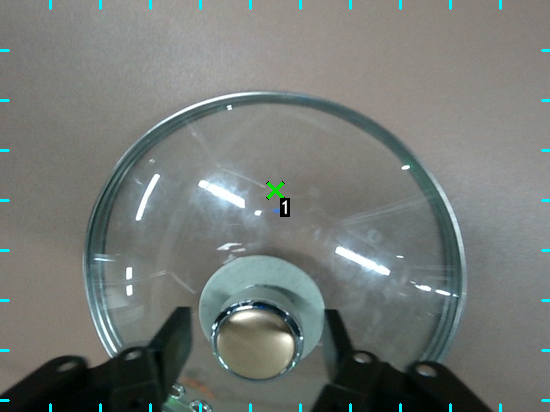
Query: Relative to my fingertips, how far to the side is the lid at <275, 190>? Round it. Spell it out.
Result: One centimetre right.
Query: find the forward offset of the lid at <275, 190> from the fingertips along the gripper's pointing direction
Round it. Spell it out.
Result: Five centimetres.
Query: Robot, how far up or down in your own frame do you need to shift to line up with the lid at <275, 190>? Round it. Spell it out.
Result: Seven centimetres up.
